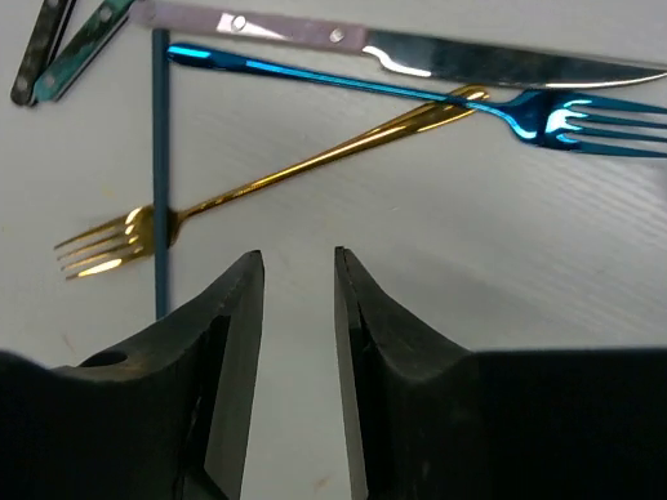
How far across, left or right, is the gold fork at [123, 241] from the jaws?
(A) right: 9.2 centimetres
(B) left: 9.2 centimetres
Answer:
B
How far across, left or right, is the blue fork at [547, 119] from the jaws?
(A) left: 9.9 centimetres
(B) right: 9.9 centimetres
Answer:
B
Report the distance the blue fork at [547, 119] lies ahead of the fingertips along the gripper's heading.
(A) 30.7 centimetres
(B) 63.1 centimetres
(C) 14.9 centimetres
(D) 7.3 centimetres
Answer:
D
